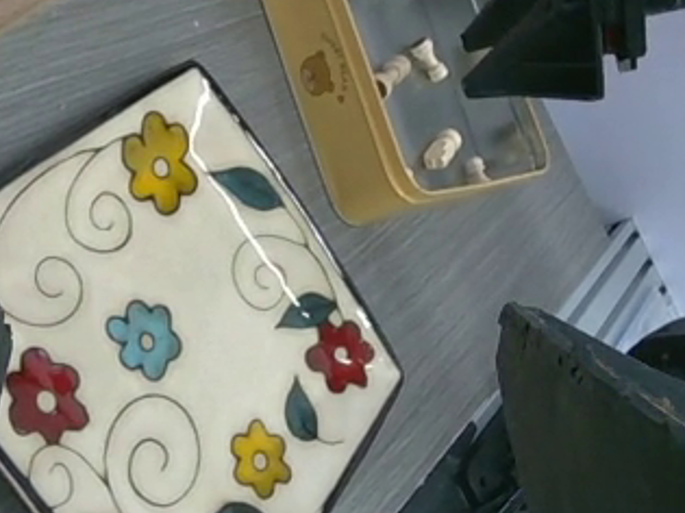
- how far away is the spot at pixel (509, 409) from the camera in this shot
(A) 14.7 centimeters (B) 24.9 centimeters (C) 8.7 centimeters
- A
- Determine the distance from the spot at pixel (225, 148) to the spot at pixel (670, 120).
(A) 83.8 centimeters (B) 29.9 centimeters (C) 50.1 centimeters
- C
- In this picture, how far from the camera is the spot at pixel (309, 214)?
(A) 94.6 centimeters (B) 45.5 centimeters (C) 21.9 centimeters (D) 10.6 centimeters
- B
- How far is the spot at pixel (670, 120) from where the picture was taken?
(A) 78.2 centimeters (B) 168.5 centimeters
- A
- how far away is the spot at pixel (335, 398) from the camera in this shot
(A) 44.6 centimeters (B) 63.5 centimeters (C) 90.6 centimeters (D) 31.3 centimeters
- A
- Camera distance of the spot at pixel (225, 148)?
(A) 18.2 centimeters (B) 28.0 centimeters (C) 66.4 centimeters (D) 43.1 centimeters
- D
- distance camera the spot at pixel (144, 401)
(A) 36.1 centimeters (B) 78.7 centimeters (C) 53.3 centimeters
- A
